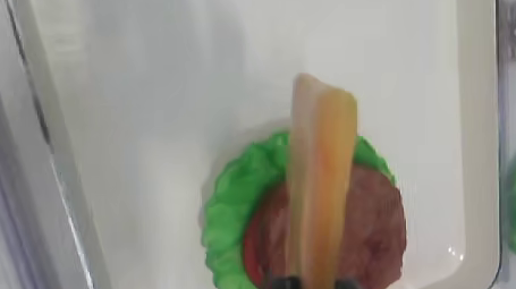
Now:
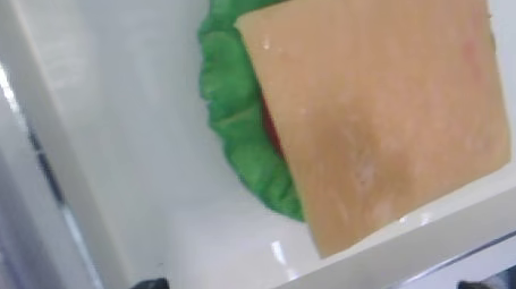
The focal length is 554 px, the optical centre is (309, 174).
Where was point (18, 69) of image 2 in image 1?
[75, 224]
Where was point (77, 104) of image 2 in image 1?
[112, 244]
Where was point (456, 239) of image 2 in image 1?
out of view
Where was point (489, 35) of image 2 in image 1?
[399, 210]
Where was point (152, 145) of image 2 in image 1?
[161, 268]
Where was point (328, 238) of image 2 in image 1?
out of view
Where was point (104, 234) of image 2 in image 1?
out of view
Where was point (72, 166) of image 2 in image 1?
[104, 286]
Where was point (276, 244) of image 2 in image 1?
out of view
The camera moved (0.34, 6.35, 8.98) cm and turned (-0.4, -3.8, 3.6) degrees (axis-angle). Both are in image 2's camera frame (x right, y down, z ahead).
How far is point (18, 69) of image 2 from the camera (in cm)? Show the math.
Match in image 1: (75, 224)
Lens distortion: small
With the camera's turn undone = (75, 224) rotated by (0.4, 3.8, -3.6) degrees = (121, 232)
Shift in y = 232 - 69 = 163 px
Pixels from centre = 232 - 174 = 58 px
Depth = (focal length * move down - pixels from centre * move ahead) / shift = (554 * 6.35 - 58 * 8.98) / 163 = (3517.9 - 520.84) / 163 = 2997.06 / 163 = 18.4 cm
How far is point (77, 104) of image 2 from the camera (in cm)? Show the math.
Match in image 1: (112, 244)
Lens distortion: small
With the camera's turn undone = (112, 244) rotated by (0.4, 3.8, -3.6) degrees = (157, 249)
Shift in y = 249 - 104 = 145 px
Pixels from centre = 249 - 174 = 75 px
Depth = (focal length * move down - pixels from centre * move ahead) / shift = (554 * 6.35 - 75 * 8.98) / 145 = (3517.9 - 673.5) / 145 = 2844.4 / 145 = 19.6 cm
